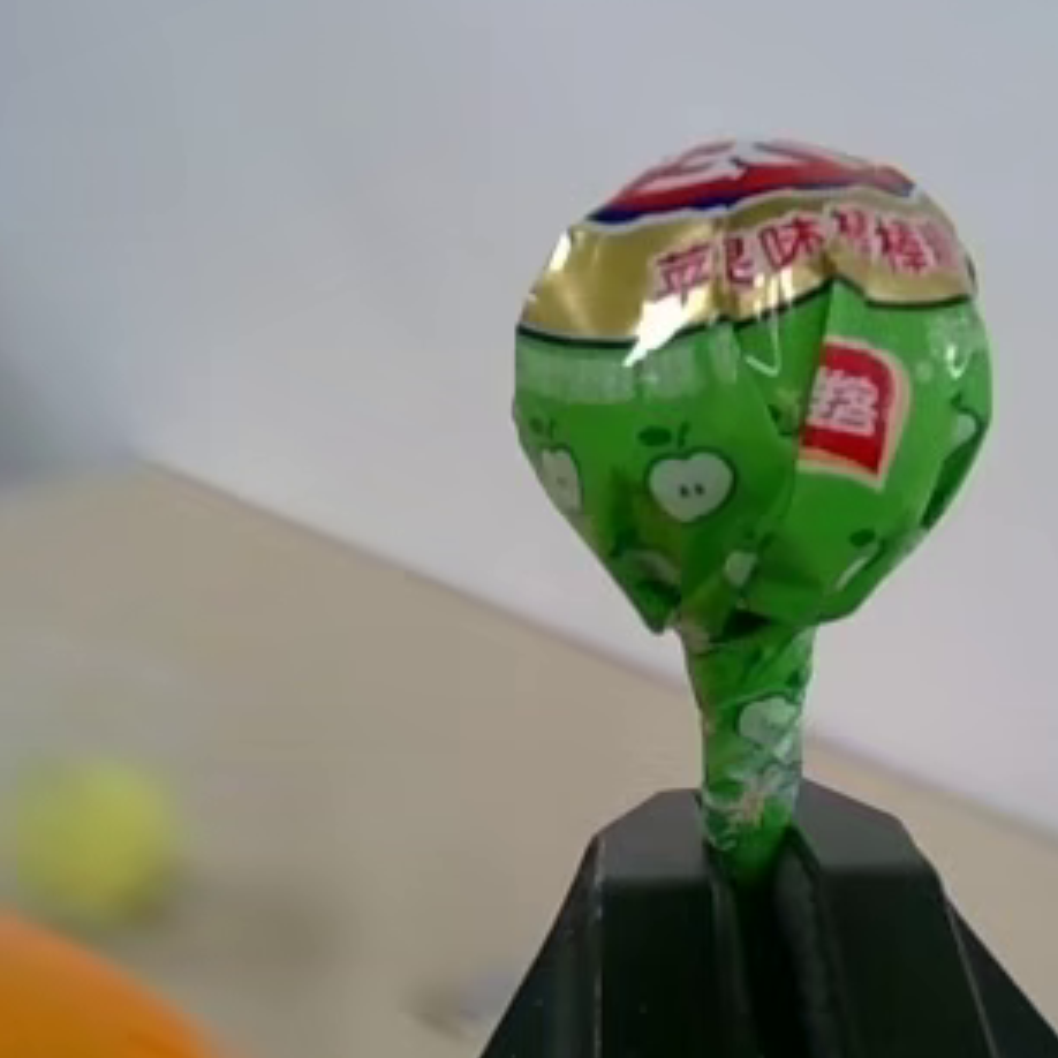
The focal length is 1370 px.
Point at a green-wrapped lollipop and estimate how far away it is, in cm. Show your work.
Position in the image: (752, 427)
Edge pixels: (516, 361), (899, 560)
Size in pixels = √((899 - 516)² + (560 - 361)²) = 432 px
Real size ≈ 2.6 cm
Depth = focal length · real size / size in pixels = 1370 · 2.6 / 432 = 8.2 cm
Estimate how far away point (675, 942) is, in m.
0.07
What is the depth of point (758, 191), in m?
0.08
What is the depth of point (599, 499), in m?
0.08
